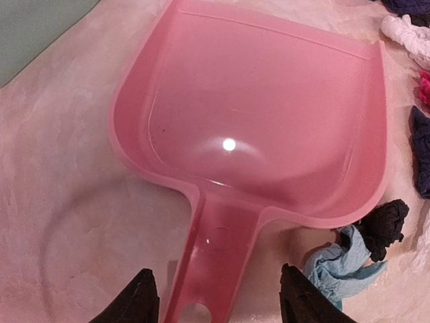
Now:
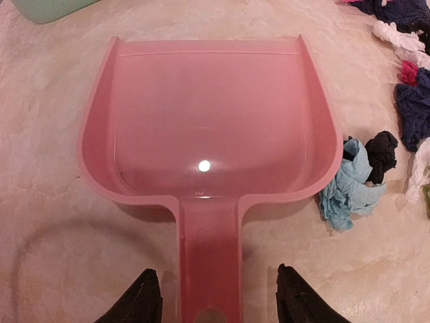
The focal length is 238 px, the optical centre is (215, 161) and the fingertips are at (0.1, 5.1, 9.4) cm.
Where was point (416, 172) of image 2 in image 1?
[426, 232]
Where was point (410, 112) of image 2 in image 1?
[428, 159]
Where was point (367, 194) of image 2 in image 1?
[356, 286]
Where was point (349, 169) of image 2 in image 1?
[335, 267]
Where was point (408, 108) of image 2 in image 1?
[428, 151]
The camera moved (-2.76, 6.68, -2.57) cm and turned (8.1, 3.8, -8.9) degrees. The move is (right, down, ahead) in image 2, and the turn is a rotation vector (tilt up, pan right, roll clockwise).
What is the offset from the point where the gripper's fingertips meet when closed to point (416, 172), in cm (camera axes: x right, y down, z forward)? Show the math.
In image 1: (426, 232)
Lens distortion: too large to triangulate
Depth by eye ~ 12.2 cm
Right of the camera ~ 13.7 cm
Down from the camera ~ 0.7 cm
Offset = (right, down, depth) - fingertips = (13.7, 0.7, 12.2) - (0.1, 5.1, 9.4) = (13.6, -4.4, 2.8) cm
Between the fingers? no
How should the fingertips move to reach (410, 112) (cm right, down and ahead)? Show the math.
In image 1: (428, 159)
Lens distortion: too large to triangulate
Depth by eye ~ 13.0 cm
Right of the camera ~ 14.3 cm
Down from the camera ~ -3.6 cm
Offset = (right, down, depth) - fingertips = (14.3, -3.6, 13.0) - (0.1, 5.1, 9.4) = (14.2, -8.7, 3.6) cm
Between the fingers? no
